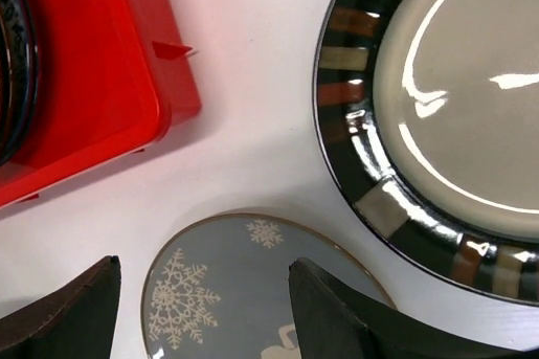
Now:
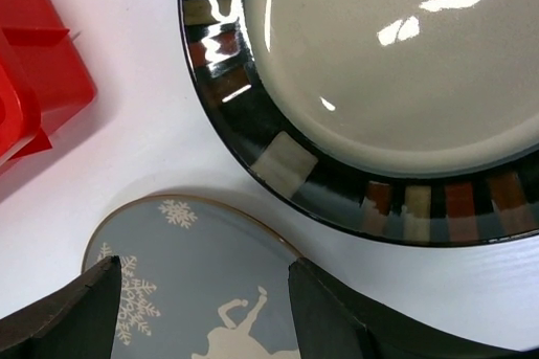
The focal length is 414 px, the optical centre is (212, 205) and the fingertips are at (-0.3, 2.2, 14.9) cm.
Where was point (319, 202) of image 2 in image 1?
[413, 246]
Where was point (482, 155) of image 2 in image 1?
out of view
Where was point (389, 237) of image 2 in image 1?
[477, 289]
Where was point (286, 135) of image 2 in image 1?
[392, 180]
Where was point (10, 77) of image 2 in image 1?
[155, 87]
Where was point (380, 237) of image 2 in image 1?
[467, 287]
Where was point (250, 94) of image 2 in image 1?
[365, 139]
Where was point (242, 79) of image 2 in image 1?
[360, 124]
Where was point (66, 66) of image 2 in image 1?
[183, 80]
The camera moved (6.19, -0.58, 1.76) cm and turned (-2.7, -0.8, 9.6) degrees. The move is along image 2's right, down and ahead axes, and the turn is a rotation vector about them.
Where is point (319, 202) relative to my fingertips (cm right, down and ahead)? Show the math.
Same point in image 1: (413, 246)
Lens distortion: small
Corrected for the turn = (413, 246) rotated by (2.7, 0.8, -9.6) degrees = (422, 192)
Shift in x = 422 - 319 = 103 px
Pixels from centre = 422 - 212 = 210 px
Depth = (focal length * move right - pixels from centre * move ahead) / shift = (414 * 6.19 - 210 * 1.76) / 103 = (2562.66 - 369.6) / 103 = 2193.06 / 103 = 21.3 cm
Right of the camera = (x - centre x) * depth / focal length = (319 - 212) * 21.3 / 414 = 5.5 cm
Down from the camera = (y - centre y) * depth / focal length = (202 - 205) * 21.3 / 414 = -0.2 cm
From the fingertips = (right, down, depth) - fingertips = (5.5, -0.2, 21.3) - (-0.3, 2.2, 14.9) = (5.8, -2.4, 6.4) cm
Is that point where the fingertips would close? no
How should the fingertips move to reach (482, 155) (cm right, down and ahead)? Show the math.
Same point in image 1: out of view, so can't triangulate
Estimated depth ≈ 17.9 cm
Right of the camera ≈ 11.9 cm
Down from the camera ≈ -2.2 cm
From the fingertips = (right, down, depth) - fingertips = (11.9, -2.2, 17.9) - (-0.3, 2.2, 14.9) = (12.2, -4.4, 3.0) cm
Is that point where the fingertips would close? no
